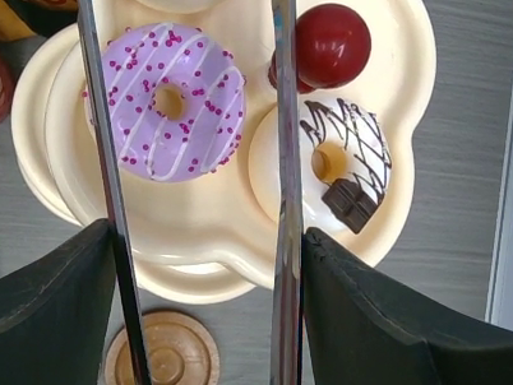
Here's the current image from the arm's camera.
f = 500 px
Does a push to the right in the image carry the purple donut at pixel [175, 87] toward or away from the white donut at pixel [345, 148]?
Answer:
toward
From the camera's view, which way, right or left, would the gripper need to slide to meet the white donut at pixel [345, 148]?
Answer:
right
